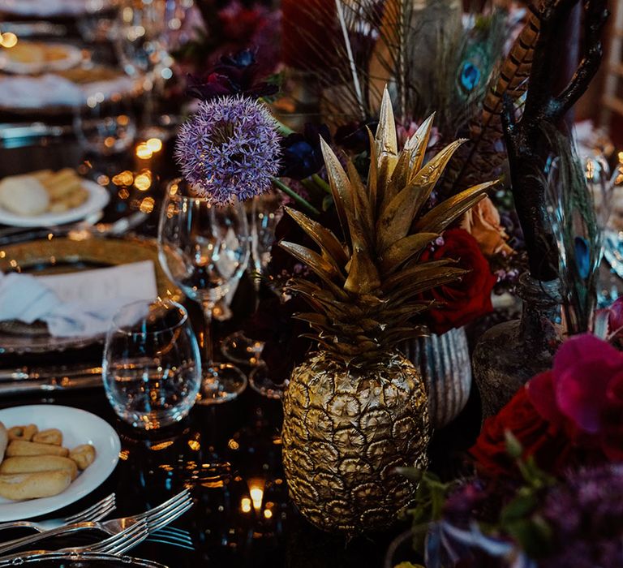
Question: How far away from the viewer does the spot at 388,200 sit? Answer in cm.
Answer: 85 centimeters.

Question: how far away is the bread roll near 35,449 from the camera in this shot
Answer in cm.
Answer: 100 centimeters.

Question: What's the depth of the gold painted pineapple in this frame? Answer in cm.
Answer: 86 centimeters.

